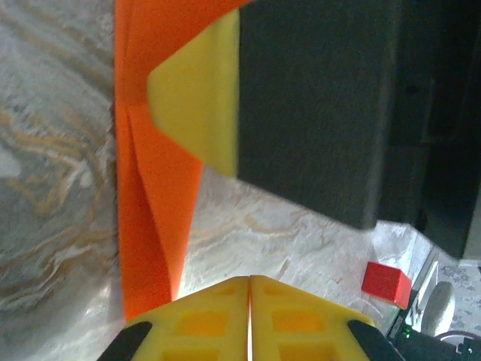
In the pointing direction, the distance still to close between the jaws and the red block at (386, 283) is 136 millimetres.
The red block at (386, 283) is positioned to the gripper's right.
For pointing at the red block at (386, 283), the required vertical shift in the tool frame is down.
